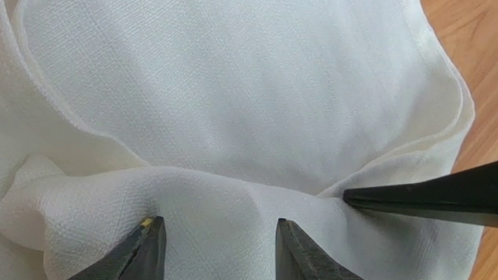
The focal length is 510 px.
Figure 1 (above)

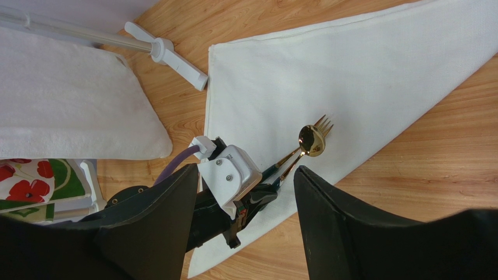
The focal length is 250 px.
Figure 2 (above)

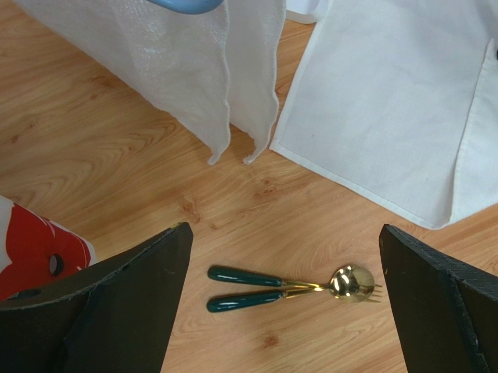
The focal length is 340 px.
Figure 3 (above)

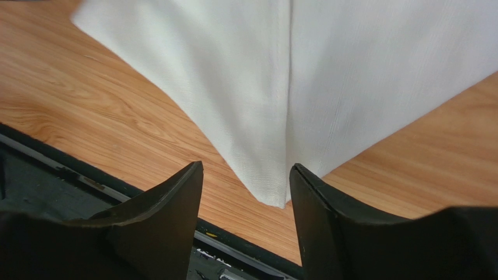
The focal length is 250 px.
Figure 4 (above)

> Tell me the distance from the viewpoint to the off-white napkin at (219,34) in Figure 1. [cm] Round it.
The off-white napkin at (219,34) in Figure 1 sits about 18 cm away.
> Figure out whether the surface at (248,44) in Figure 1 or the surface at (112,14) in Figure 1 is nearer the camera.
Looks like the surface at (112,14) in Figure 1.
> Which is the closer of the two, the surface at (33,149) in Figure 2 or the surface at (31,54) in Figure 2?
The surface at (33,149) in Figure 2 is nearer.
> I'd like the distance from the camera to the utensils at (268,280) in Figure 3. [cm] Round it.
Looks like 37 cm.
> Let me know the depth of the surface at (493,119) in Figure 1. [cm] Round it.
Around 34 cm.
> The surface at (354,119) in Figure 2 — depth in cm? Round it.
About 33 cm.
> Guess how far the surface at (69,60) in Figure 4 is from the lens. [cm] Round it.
The camera is 23 cm from the surface at (69,60) in Figure 4.
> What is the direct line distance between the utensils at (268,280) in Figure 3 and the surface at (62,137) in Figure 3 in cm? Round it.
approx 28 cm
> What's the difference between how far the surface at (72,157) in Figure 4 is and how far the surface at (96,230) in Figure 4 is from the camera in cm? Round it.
Depth difference is 23 cm.
